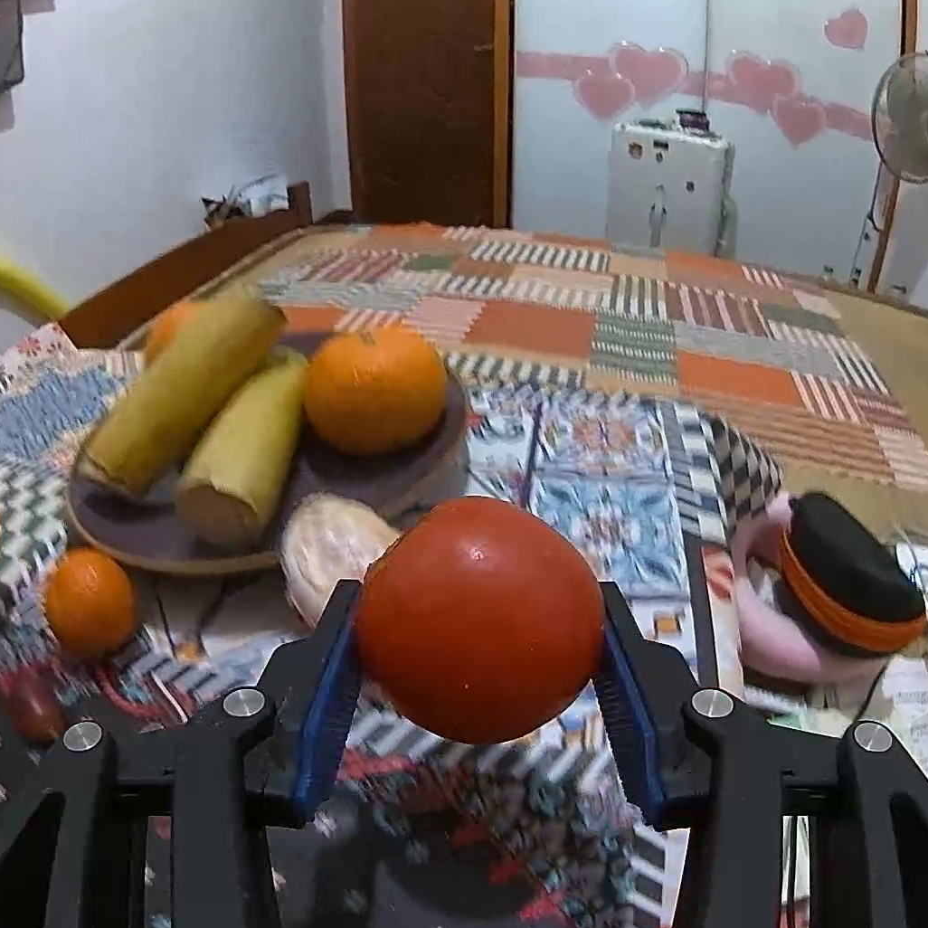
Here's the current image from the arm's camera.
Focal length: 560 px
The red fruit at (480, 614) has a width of 4.3 centimeters.
